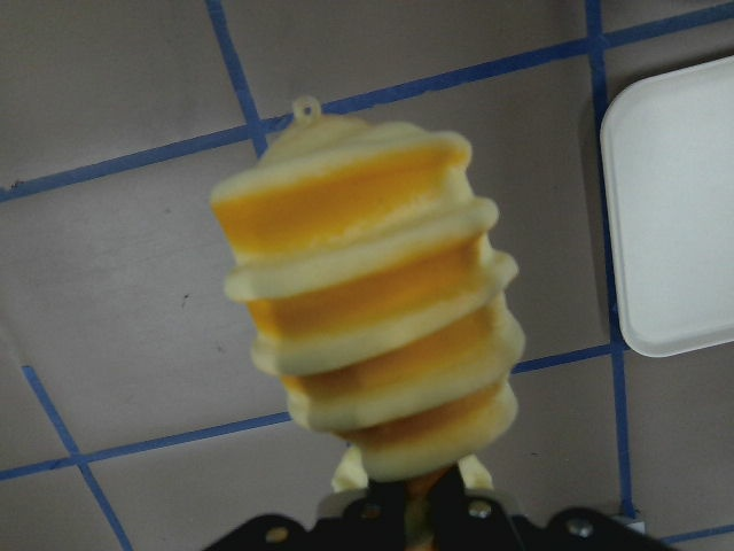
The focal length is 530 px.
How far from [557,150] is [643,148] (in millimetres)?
61

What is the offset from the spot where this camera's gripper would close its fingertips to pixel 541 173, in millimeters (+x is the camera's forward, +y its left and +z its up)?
(229, -112, 132)

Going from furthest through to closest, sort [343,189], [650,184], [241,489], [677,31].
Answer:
1. [241,489]
2. [650,184]
3. [677,31]
4. [343,189]

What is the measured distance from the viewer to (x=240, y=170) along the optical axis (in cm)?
38.4

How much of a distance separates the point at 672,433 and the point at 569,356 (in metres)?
0.135

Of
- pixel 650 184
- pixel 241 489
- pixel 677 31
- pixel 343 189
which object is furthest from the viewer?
pixel 241 489

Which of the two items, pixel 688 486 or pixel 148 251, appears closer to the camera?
pixel 148 251

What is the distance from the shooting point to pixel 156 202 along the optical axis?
0.392 metres

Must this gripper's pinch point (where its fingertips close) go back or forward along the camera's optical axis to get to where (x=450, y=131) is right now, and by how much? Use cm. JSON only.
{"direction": "forward", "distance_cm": 21.1}

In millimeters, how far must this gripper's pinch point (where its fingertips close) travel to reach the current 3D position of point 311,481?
370

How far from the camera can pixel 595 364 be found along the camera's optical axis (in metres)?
0.453

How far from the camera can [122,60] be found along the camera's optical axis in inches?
13.93

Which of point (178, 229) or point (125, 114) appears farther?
point (178, 229)

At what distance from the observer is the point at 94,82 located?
35.9cm

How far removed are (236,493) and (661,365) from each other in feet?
1.312

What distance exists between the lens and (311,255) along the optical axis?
10.8 centimetres

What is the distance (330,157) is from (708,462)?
1.793ft

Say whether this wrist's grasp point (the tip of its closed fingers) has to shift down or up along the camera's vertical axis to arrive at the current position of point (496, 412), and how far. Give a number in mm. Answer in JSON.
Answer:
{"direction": "up", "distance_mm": 27}

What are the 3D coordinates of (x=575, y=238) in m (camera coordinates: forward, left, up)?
(0.408, -0.155, 0.026)

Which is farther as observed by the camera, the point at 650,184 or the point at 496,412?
the point at 650,184

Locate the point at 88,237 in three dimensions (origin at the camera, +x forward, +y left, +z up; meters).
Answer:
(0.400, 0.216, 0.026)

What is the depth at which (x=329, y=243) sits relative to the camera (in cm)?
10.9

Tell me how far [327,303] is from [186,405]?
1.310 feet

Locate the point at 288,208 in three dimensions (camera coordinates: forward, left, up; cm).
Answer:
(10.7, 1.7, 1.3)

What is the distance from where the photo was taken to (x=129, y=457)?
0.481 metres

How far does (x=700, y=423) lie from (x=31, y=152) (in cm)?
59.3

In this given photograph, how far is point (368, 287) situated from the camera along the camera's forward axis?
0.354 feet
